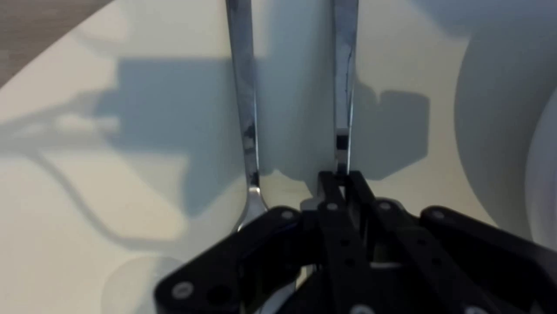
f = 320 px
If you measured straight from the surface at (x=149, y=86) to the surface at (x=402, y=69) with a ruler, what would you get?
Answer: Around 5.4 inches
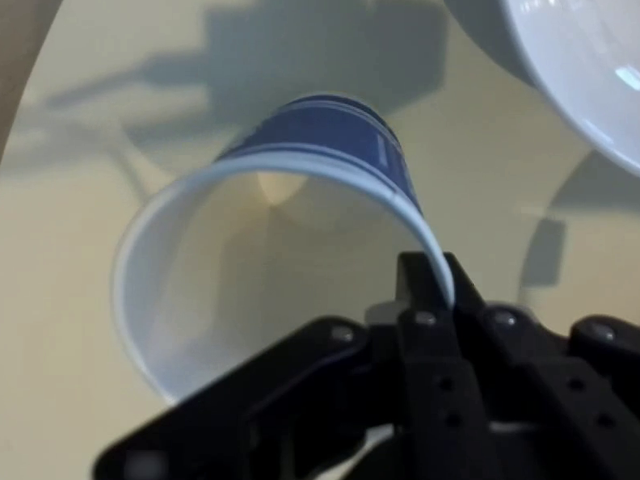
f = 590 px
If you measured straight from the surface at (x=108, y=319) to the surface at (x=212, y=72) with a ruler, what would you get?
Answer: Around 5.7 inches
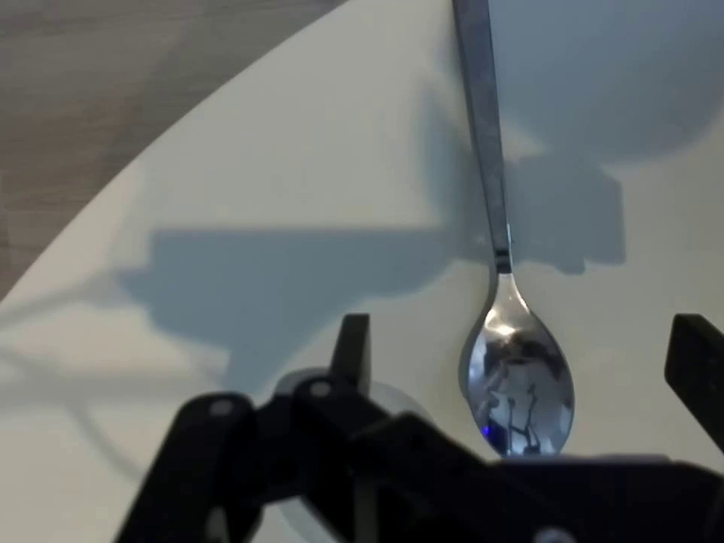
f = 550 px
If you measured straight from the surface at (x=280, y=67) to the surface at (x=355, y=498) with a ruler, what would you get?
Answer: Around 7.1 inches
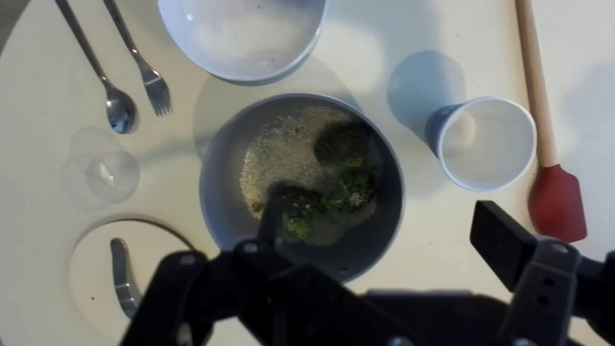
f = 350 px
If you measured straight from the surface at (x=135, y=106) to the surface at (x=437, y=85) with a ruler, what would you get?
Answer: Around 14.8 inches
